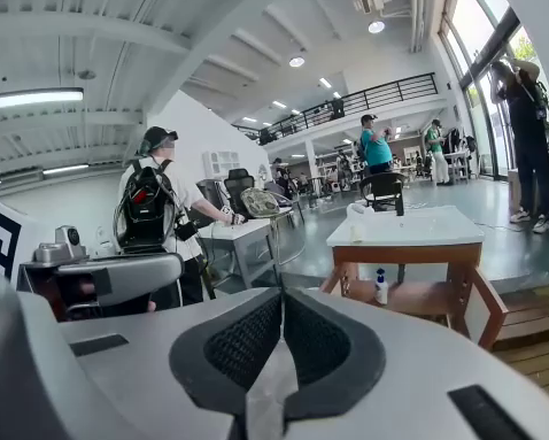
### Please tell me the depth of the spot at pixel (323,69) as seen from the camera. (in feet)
15.7 ft

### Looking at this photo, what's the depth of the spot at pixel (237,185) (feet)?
9.1 ft

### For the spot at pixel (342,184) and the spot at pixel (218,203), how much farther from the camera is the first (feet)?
9.3 ft

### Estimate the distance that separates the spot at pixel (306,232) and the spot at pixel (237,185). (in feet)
4.4 ft

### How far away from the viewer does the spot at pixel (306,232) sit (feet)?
8.2 ft

